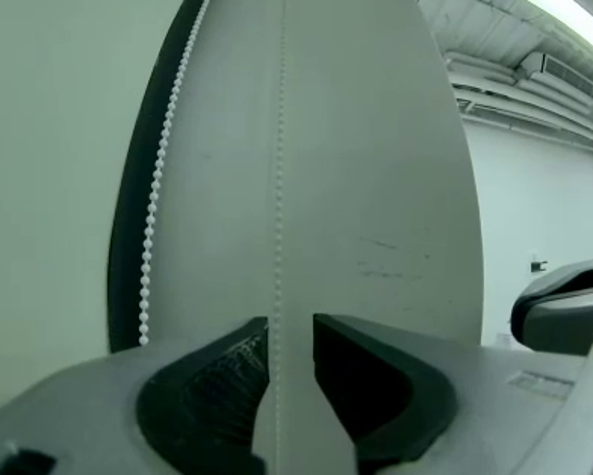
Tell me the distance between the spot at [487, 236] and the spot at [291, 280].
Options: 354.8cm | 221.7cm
221.7cm
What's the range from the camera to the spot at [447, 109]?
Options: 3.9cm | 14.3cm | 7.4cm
14.3cm
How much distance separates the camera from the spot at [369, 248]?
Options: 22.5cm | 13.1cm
13.1cm
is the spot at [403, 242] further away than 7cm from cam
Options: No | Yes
Yes
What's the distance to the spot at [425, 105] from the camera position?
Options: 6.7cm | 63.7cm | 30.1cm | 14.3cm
14.3cm
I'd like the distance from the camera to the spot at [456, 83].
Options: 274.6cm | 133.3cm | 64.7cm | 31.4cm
133.3cm
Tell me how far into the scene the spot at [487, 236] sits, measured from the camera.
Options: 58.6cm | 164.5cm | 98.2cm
164.5cm
